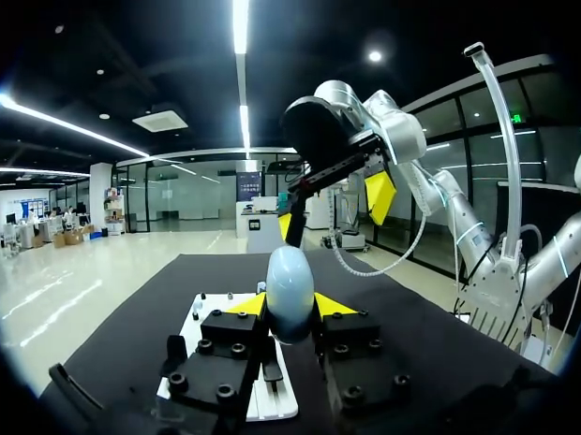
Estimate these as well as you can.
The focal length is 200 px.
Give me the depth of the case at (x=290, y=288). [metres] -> Maybe 0.091 m.
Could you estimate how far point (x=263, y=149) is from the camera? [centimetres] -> Looks like 496.4 cm.
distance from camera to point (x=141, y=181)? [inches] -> 180.6 in.
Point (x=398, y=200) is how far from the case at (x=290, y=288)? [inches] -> It comes to 136.3 in.
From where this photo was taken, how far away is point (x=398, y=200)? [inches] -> I'd say 118.3 in.
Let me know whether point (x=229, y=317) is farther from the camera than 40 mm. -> Yep.
